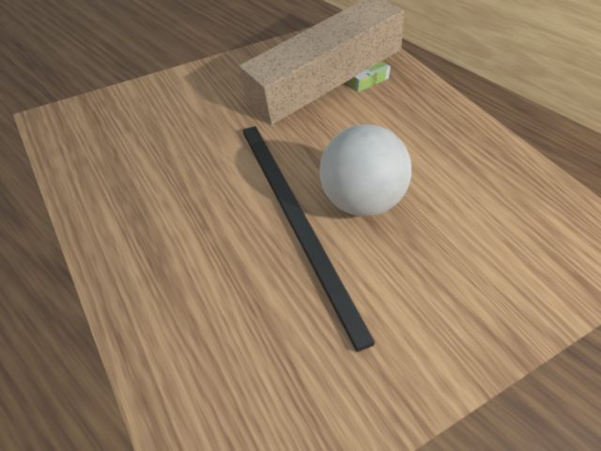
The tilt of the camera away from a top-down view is 40°.
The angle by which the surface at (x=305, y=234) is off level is 1°.
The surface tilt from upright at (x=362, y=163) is 51°.
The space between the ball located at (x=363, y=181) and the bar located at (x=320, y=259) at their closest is 0.02 m.
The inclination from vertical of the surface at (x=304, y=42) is 82°.
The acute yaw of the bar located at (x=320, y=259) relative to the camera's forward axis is 23°.
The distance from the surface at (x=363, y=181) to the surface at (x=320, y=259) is 0.06 m.
